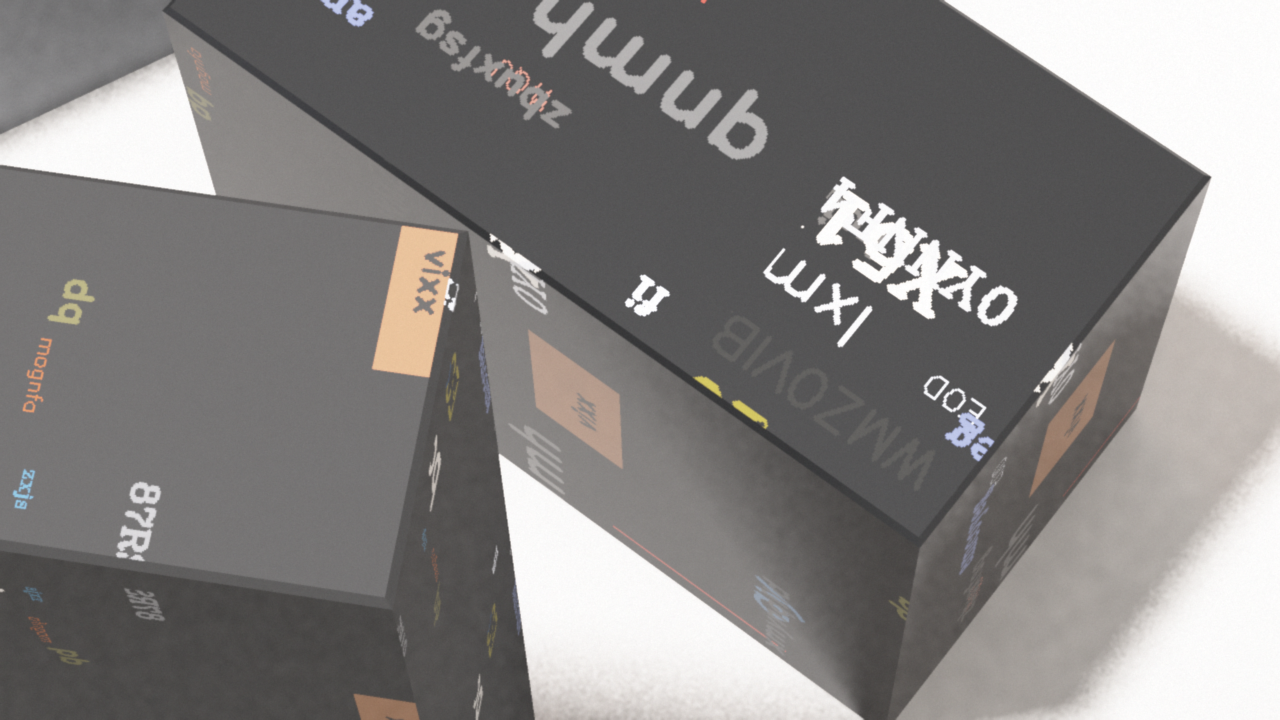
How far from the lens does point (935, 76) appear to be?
43.3 centimetres

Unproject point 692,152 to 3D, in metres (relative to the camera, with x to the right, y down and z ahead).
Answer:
(0.007, -0.026, 0.429)

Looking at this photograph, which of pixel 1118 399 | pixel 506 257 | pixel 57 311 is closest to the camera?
pixel 57 311

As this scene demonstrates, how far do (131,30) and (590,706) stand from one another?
0.409 ft

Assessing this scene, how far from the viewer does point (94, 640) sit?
1.085ft

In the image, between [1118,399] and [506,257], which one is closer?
[506,257]

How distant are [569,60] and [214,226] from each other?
120 millimetres

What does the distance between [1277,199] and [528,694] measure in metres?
0.144

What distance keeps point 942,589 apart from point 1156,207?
0.058 metres

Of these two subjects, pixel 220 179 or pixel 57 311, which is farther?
pixel 220 179

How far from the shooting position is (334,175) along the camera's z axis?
1.460 feet

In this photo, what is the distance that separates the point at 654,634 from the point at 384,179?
9.0 cm

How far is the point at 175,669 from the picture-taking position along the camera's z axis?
1.101 feet

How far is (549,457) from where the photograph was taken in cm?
48.2

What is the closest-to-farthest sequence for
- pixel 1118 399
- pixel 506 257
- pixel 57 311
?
pixel 57 311
pixel 506 257
pixel 1118 399

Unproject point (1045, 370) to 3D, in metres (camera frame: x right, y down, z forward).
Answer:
(0.050, 0.001, 0.417)

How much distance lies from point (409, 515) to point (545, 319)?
0.414 feet

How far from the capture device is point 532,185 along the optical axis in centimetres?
42.7

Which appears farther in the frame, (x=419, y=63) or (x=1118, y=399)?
(x=1118, y=399)

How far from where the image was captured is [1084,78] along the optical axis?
521 millimetres

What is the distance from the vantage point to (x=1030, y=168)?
427 mm

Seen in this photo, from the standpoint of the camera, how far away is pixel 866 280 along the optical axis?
0.422 metres

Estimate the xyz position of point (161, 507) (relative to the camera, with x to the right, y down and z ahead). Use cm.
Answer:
(-4.4, 1.3, 31.0)
